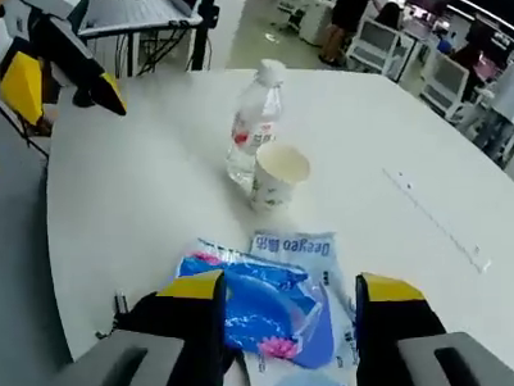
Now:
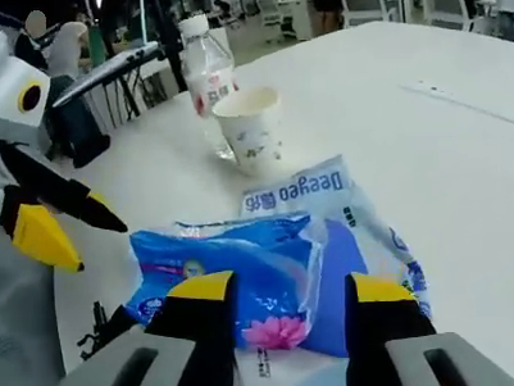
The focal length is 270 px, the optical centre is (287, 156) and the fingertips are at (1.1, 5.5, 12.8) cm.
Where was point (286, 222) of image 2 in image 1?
[290, 273]
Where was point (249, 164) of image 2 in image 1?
[263, 207]
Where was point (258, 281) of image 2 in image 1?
[270, 312]
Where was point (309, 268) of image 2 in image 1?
[309, 315]
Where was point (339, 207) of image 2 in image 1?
[321, 269]
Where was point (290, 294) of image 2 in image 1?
[287, 323]
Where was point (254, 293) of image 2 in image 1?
[265, 317]
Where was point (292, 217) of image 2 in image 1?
[294, 270]
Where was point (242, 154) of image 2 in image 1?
[263, 199]
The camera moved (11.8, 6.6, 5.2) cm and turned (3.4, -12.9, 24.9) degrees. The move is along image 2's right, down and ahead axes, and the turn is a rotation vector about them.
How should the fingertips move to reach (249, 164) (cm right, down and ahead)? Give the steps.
Same point in image 1: (263, 207)
Lens distortion: small
Without the rotation = (263, 207) rotated by (-3.4, 12.9, -24.9) degrees = (350, 217)
Shift in x = 350 - 249 = 101 px
Pixels from centre = 350 - 287 = 63 px
Depth = (focal length * move right - pixels from centre * move ahead) / shift = (270 * 11.8 - 63 * 5.2) / 101 = (3186 - 327.6) / 101 = 2858.4 / 101 = 28.3 cm
Right of the camera = (x - centre x) * depth / focal length = (249 - 287) * 28.3 / 270 = -4.0 cm
Down from the camera = (y - centre y) * depth / focal length = (164 - 156) * 28.3 / 270 = 0.8 cm
Offset = (right, down, depth) - fingertips = (-4.0, 0.8, 28.3) - (1.1, 5.5, 12.8) = (-5.1, -4.7, 15.5) cm
Between the fingers? no
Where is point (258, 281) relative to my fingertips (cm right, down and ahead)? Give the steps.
Same point in image 1: (270, 312)
Lens distortion: too large to triangulate
Depth by eye: about 15.5 cm
Right of the camera: about -1.8 cm
Down from the camera: about 7.8 cm
Offset = (right, down, depth) - fingertips = (-1.8, 7.8, 15.5) - (1.1, 5.5, 12.8) = (-2.9, 2.3, 2.7) cm
Between the fingers? no
